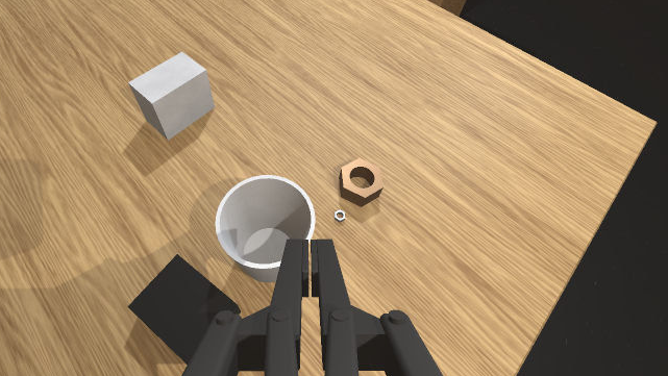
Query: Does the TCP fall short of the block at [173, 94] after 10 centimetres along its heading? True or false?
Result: true
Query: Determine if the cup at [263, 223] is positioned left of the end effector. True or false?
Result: true
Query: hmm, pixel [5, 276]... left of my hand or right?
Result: left
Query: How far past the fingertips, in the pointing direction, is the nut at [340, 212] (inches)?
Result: approximately 7.1 inches
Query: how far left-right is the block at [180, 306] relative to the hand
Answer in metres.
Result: left by 0.095 metres
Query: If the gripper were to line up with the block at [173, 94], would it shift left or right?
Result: left
